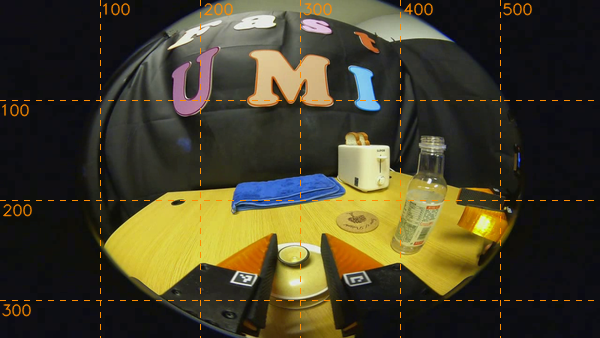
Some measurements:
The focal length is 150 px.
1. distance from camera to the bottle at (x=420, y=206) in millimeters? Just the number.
130
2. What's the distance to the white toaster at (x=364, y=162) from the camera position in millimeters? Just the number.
407
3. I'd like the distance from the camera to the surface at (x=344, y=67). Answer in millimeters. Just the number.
523
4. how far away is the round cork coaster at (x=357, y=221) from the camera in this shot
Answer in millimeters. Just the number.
266
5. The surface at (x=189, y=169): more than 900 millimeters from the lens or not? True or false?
false
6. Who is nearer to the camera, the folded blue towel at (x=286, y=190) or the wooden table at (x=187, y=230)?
wooden table
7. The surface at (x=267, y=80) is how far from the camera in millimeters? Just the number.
475
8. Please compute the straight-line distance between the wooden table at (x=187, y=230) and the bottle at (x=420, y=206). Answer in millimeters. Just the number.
421
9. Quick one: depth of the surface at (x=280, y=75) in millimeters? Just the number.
479
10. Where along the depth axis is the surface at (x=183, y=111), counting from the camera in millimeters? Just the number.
412
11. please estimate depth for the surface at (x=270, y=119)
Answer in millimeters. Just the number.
527
